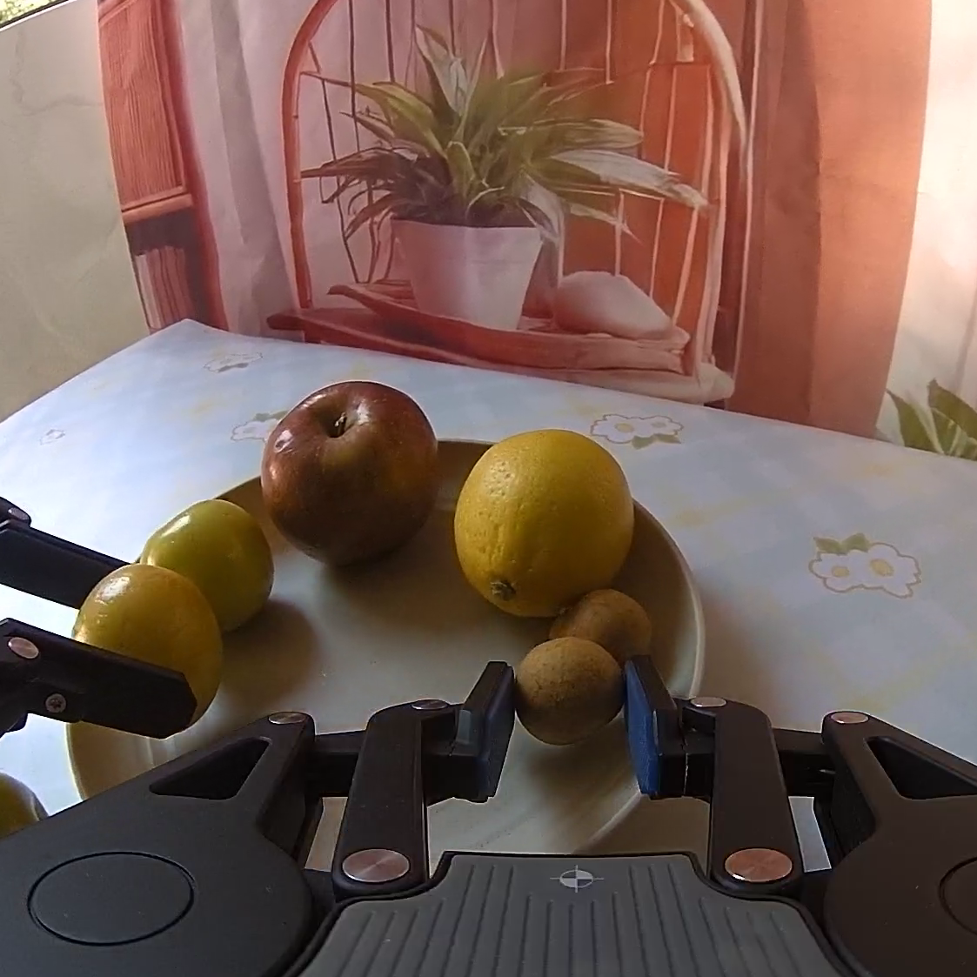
To shift a zoomed-in viewing window from the yellow fruit at (543, 517) over to the red apple at (349, 466), would the window move right or left?
=> left
If you flipped this picture across its horizontal axis, on which side of the red apple at (349, 466) would the lemon at (142, 612) be: right or left?
=> left
